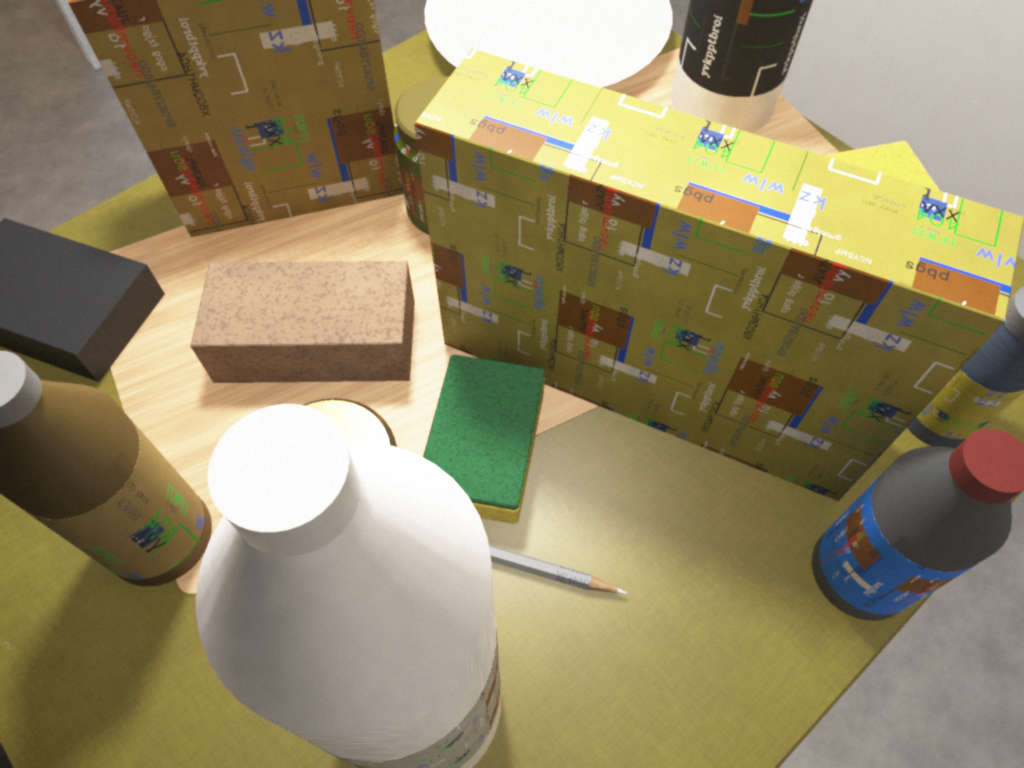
The actual distance between pixel [752, 430] and the bottle seen at [96, 478] is close to 0.351 m.
The actual distance between the box seen at [702, 270] and pixel [413, 497] is close to 0.221 m.
The actual distance between pixel [204, 298] and pixel [860, 378] is close to 0.396 m.
The actual distance between pixel [51, 73] and pixel [943, 88] is close to 1.807 m.
